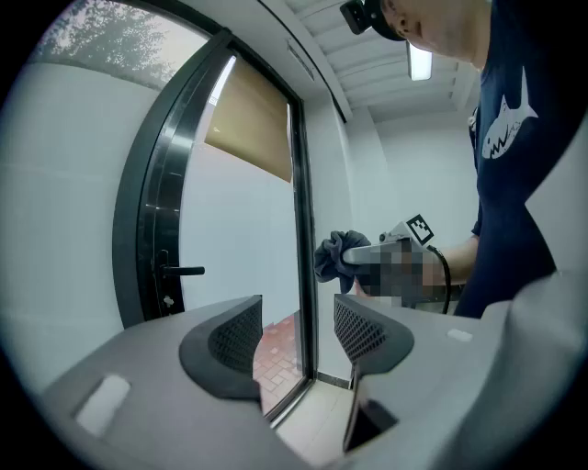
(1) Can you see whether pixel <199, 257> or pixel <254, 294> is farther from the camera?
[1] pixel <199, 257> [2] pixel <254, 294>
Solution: 2
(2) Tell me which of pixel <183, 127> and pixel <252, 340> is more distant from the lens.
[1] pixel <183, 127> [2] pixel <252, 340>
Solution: 1
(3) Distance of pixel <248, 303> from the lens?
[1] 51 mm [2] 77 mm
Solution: 2
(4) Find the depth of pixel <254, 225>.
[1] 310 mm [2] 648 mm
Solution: 2
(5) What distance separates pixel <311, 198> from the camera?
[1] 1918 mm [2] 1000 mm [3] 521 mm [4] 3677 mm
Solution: 2
